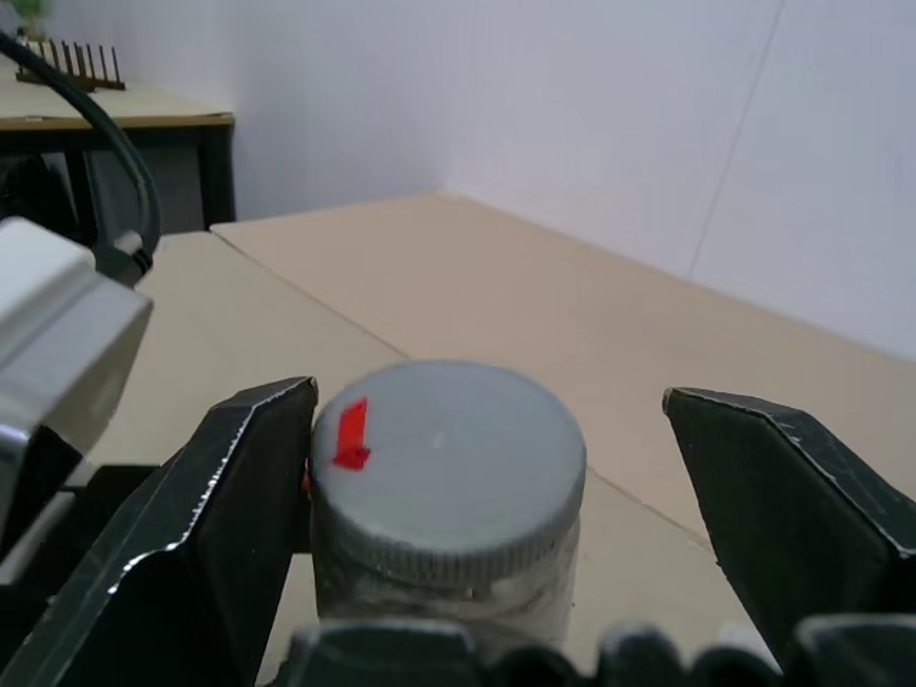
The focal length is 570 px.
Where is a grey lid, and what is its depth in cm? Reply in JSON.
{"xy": [465, 493], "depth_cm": 7.6}
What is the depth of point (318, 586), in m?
0.084
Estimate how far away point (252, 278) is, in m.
0.538
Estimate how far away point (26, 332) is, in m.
0.091
